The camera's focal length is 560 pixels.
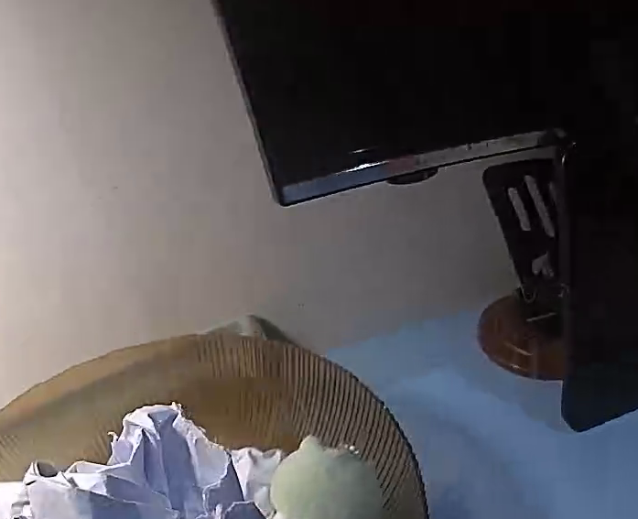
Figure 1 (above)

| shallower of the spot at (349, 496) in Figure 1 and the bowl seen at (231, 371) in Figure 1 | the spot at (349, 496) in Figure 1 |
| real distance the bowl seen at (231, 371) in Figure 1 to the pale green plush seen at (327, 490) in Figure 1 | 11.3 centimeters |
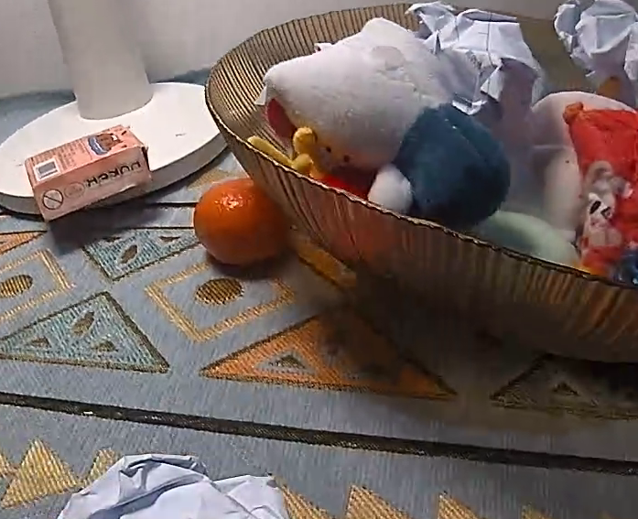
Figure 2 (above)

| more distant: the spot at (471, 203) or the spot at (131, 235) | the spot at (131, 235) |
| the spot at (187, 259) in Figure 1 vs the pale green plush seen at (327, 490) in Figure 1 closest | the pale green plush seen at (327, 490) in Figure 1 |
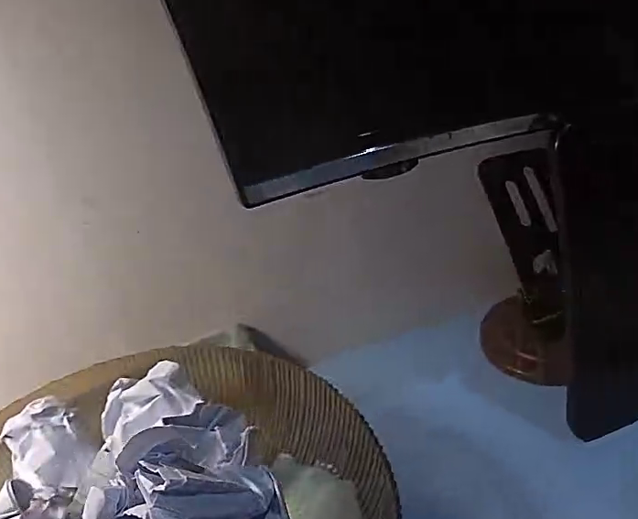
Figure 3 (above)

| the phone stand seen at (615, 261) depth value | 24.8 centimeters |
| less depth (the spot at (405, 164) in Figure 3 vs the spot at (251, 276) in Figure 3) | the spot at (405, 164) in Figure 3 |
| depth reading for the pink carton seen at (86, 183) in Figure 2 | 24.4 centimeters |
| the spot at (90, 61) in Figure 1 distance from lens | 28.4 centimeters |
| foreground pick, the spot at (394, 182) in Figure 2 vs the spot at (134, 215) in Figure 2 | the spot at (394, 182) in Figure 2 |
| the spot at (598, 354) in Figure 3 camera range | 26.2 centimeters |
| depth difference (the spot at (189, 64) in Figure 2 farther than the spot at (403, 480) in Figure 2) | 24.6 centimeters |
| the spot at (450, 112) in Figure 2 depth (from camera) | 16.7 centimeters |
